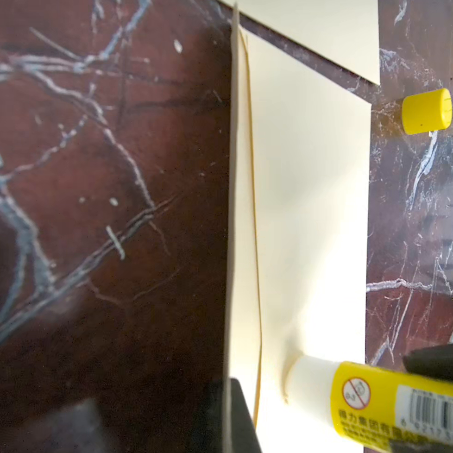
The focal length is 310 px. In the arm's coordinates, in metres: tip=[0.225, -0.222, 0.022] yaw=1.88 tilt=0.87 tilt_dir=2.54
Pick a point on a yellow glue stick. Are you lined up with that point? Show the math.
Yellow glue stick: at (380, 405)
Where the gripper would land if lowered straight down: (200, 379)
Offset right in the image: about 0.043 m
Offset up in the image: about -0.009 m
Image right, in the arm's axes = (cos(yaw), sin(yaw)) = (cos(1.88), sin(1.88)) = (-0.304, 0.953)
Image up, in the arm's axes = (-sin(yaw), cos(yaw)) = (-0.953, -0.304)
Move = offset right * image right + offset up * image up = 0.043 * (-0.304, 0.953) + (-0.009) * (-0.953, -0.304) = (-0.004, 0.044) m
Goal = tip + move = (0.225, -0.222) + (-0.004, 0.044) = (0.221, -0.178) m
Distance to move = sqrt((-0.004)^2 + 0.044^2) = 0.044 m
Lined up (within 0.02 m)? 0.044 >= 0.02, so no
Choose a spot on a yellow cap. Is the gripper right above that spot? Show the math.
Yellow cap: at (426, 114)
Where the gripper would land if lowered straight down: (200, 379)
Offset right in the image: about 0.182 m
Offset up in the image: about 0.117 m
Image right, in the arm's axes = (cos(yaw), sin(yaw)) = (cos(1.88), sin(1.88)) = (-0.304, 0.953)
Image up, in the arm's axes = (-sin(yaw), cos(yaw)) = (-0.953, -0.304)
Move = offset right * image right + offset up * image up = 0.182 * (-0.304, 0.953) + 0.117 * (-0.953, -0.304) = (-0.167, 0.138) m
Goal = tip + move = (0.225, -0.222) + (-0.167, 0.138) = (0.058, -0.084) m
Distance to move = sqrt((-0.167)^2 + 0.138^2) = 0.217 m
Lined up (within 0.02 m)? 0.217 >= 0.02, so no
